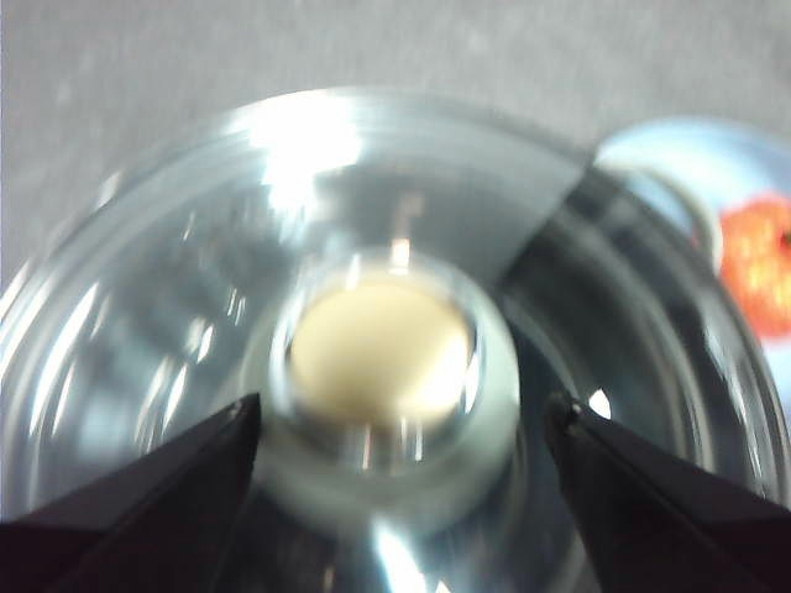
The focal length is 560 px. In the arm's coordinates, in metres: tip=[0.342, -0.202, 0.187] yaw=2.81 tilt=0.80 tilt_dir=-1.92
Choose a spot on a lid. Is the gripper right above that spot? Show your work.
Lid: at (179, 305)
Where the gripper would land: (404, 410)
Error right in the image ≈ -0.081 m
Error up in the image ≈ 0.054 m
Image right, in the arm's axes = (cos(yaw), sin(yaw)) = (cos(2.81), sin(2.81)) = (-0.946, 0.326)
Image up, in the arm's axes = (-sin(yaw), cos(yaw)) = (-0.326, -0.946)
Move = error right × image right + error up × image up = -0.081 × (-0.946, 0.326) + 0.054 × (-0.326, -0.946) = (0.059, -0.077) m
Goal = tip + move = (0.342, -0.202) + (0.059, -0.077) = (0.401, -0.279) m
Distance to move = √(0.059² + (-0.077)²) = 0.097 m
Lined up (within 0.02 m)? 0.097 ≥ 0.02, so no
